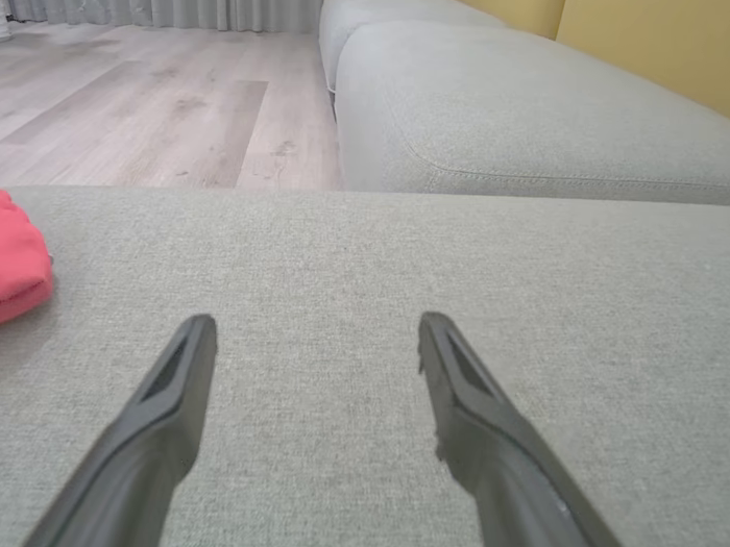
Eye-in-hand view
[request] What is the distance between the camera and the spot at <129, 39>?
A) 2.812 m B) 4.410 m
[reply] A
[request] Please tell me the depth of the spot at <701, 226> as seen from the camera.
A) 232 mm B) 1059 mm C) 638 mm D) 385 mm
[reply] D
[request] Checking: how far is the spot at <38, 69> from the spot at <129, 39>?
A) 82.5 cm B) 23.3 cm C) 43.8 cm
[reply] A
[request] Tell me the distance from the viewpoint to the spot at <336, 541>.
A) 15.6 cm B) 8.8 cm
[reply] A
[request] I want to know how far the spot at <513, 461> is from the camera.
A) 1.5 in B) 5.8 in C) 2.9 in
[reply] C
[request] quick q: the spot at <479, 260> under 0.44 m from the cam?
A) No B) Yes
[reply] B
